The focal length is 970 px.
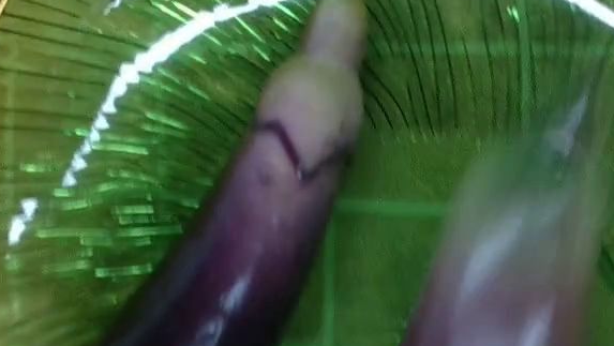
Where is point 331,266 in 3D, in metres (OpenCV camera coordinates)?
(0.005, 0.021, 0.213)

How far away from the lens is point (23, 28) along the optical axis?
8.97 inches

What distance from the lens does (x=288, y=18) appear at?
0.215m

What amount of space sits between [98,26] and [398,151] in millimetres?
75

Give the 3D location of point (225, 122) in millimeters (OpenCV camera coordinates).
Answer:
(-19, -11, 224)

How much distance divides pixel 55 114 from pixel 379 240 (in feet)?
0.267

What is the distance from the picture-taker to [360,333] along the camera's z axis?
21.2 cm

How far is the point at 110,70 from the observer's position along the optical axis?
227 millimetres

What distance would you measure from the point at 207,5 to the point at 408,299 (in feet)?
0.260

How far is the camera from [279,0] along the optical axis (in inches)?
8.47

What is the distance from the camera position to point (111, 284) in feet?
0.757

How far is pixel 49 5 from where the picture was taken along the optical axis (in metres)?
0.226

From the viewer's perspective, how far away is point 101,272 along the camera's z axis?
23.1cm

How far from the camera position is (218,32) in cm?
22.1

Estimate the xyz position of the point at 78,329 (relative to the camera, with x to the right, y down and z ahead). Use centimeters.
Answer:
(-5.3, 3.7, 23.1)
